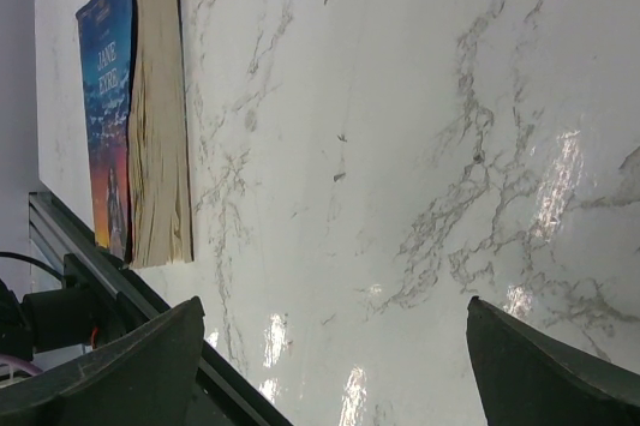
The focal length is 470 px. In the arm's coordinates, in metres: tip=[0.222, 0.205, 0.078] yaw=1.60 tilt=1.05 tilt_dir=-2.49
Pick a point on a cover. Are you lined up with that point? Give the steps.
Cover: at (106, 17)
Where the gripper would land, going straight down: (450, 286)
Gap right in the image: about -0.279 m
Gap up in the image: about 0.180 m
Image right, in the arm's axes = (cos(yaw), sin(yaw)) = (cos(1.60), sin(1.60)) = (-0.029, 1.000)
Image up, in the arm's axes = (-sin(yaw), cos(yaw)) = (-1.000, -0.029)
Move = gap right * image right + gap up * image up = -0.279 * (-0.029, 1.000) + 0.180 * (-1.000, -0.029) = (-0.172, -0.284) m
New position = tip + move = (0.222, 0.205) + (-0.172, -0.284) = (0.050, -0.079) m
Length of the move = sqrt((-0.172)^2 + (-0.284)^2) = 0.332 m
Lined up (within 0.02 m)? 0.332 >= 0.02, so no
